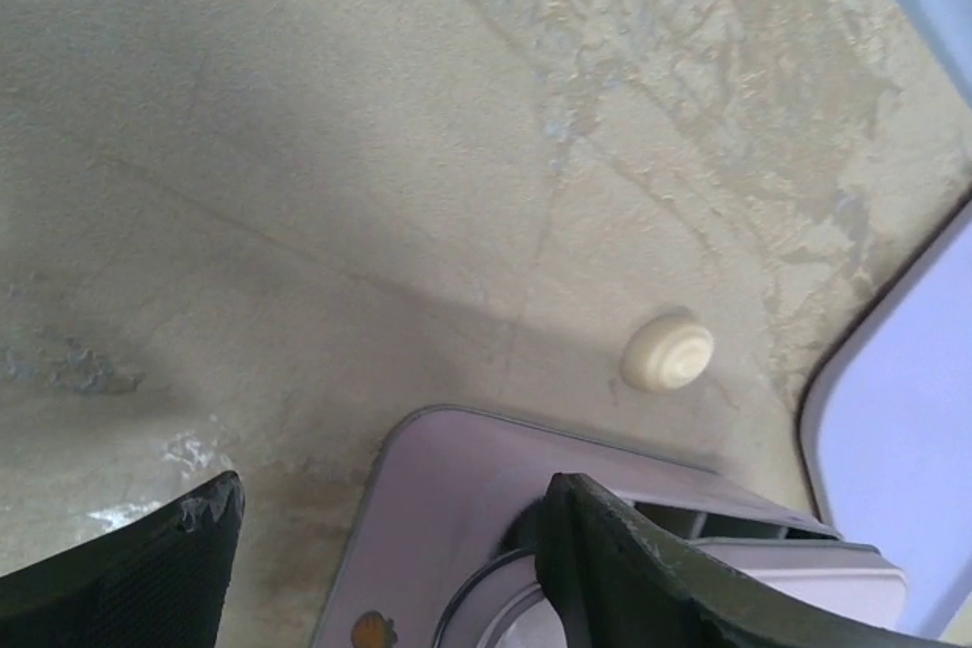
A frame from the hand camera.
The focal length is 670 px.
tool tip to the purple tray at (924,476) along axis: 14.7 centimeters
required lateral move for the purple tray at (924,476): right
